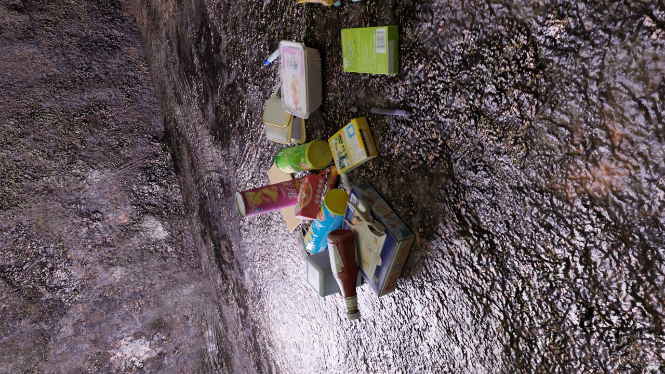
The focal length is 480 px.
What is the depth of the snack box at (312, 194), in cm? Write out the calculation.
Opposite edges: (315, 174), (304, 219)
Real span across the view ≈ 11.4 cm
Span in the image = √((315 - 304)² + (219 - 174)²) = 46 px
Depth = focal length · real span / span in the image = 480 · 11.4 / 46 = 119.0 cm
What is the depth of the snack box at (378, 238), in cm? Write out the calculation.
Opposite edges: (366, 181), (380, 296)
Real span across the view ≈ 25.0 cm
Span in the image = √((380 - 366)² + (296 - 181)²) = 116 px
Depth = focal length · real span / span in the image = 480 · 25.0 / 116 = 103.4 cm
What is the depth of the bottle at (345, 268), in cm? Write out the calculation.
Opposite edges: (340, 229), (350, 319)
Real span across the view ≈ 20.3 cm
Span in the image = √((350 - 340)² + (319 - 229)²) = 91 px
Depth = focal length · real span / span in the image = 480 · 20.3 / 91 = 107.1 cm
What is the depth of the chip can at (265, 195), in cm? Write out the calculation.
Opposite edges: (236, 206), (298, 191)
Real span across the view ≈ 16.5 cm
Span in the image = √((298 - 236)² + (206 - 191)²) = 64 px
Depth = focal length · real span / span in the image = 480 · 16.5 / 64 = 123.8 cm
